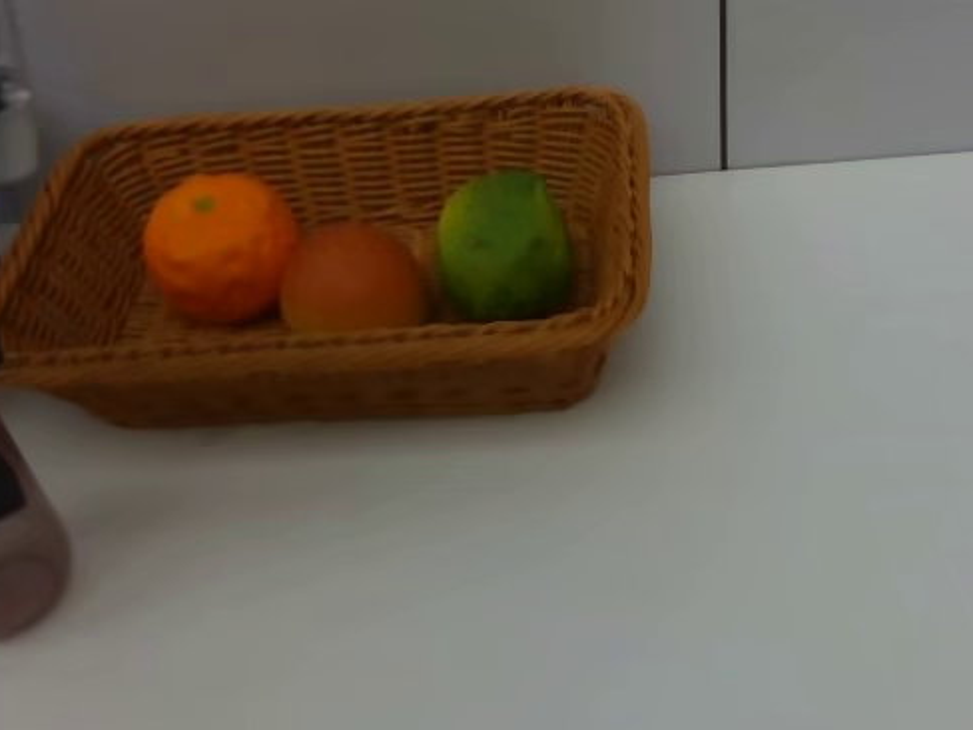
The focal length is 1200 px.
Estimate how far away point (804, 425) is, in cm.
52.6
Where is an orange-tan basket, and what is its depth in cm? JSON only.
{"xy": [333, 381], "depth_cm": 52.0}
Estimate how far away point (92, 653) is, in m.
0.48
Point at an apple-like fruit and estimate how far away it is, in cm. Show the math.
Location: (355, 280)
Opposite edges: (284, 277), (421, 277)
Apparent size = 421 - 284 = 137 px
Actual size ≈ 6.1 cm
Distance = focal length · actual size / apparent size = 1200 · 6.1 / 137 = 53.4 cm
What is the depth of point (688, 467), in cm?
51.5
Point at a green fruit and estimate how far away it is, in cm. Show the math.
Location: (501, 244)
Opposite edges: (437, 245), (571, 245)
Apparent size = 571 - 437 = 134 px
Actual size ≈ 6.0 cm
Distance = focal length · actual size / apparent size = 1200 · 6.0 / 134 = 53.7 cm
